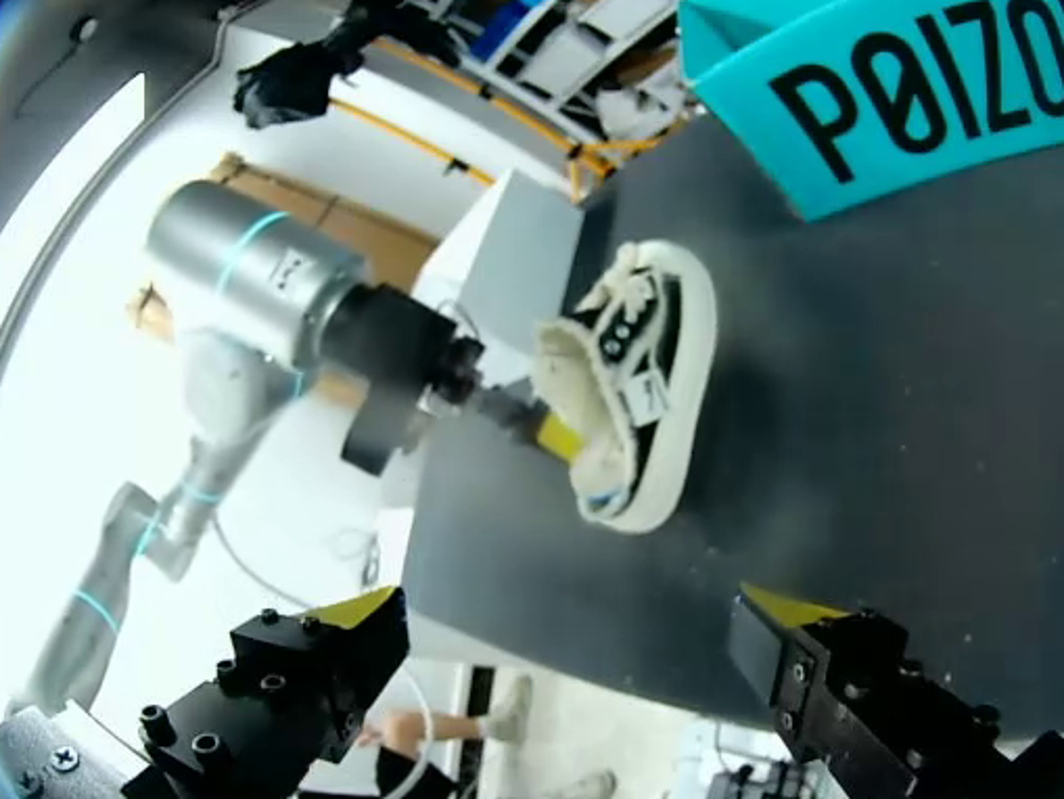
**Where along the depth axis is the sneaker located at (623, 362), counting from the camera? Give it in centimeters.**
Its depth is about 31.3 cm.

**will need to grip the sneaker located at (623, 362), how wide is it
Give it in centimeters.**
Around 13.2 cm across.

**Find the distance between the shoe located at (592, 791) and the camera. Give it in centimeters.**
Its depth is about 104.0 cm.

